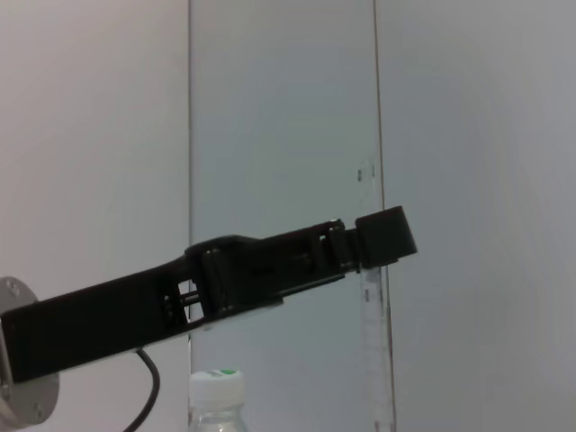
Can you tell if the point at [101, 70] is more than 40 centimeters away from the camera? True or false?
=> true
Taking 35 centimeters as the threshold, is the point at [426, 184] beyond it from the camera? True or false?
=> true
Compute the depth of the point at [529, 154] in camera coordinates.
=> roughly 45.4 centimeters
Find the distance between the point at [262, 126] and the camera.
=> roughly 74.0 centimeters
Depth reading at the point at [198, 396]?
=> roughly 31.2 centimeters
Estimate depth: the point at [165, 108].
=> roughly 85.2 centimeters
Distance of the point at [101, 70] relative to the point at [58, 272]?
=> roughly 29.5 centimeters
